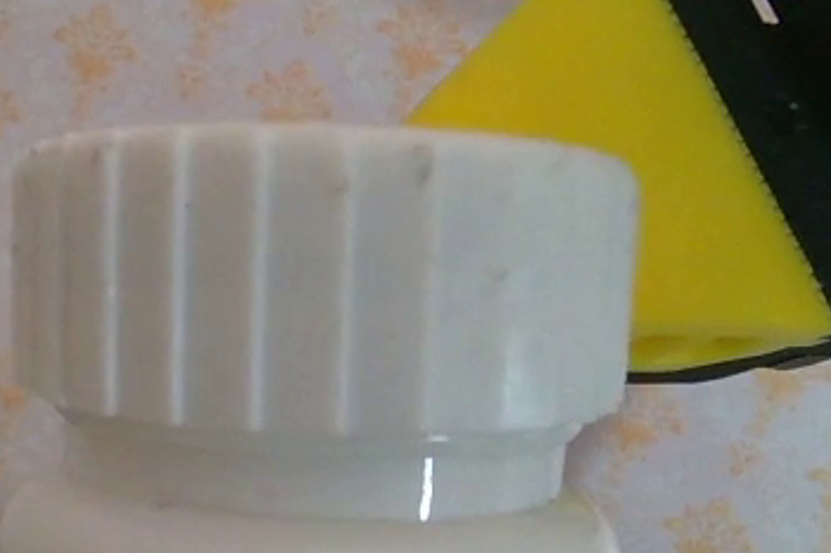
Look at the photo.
At its longest, the ribbed white cap located at (233, 278) measures roughly 4 centimeters.
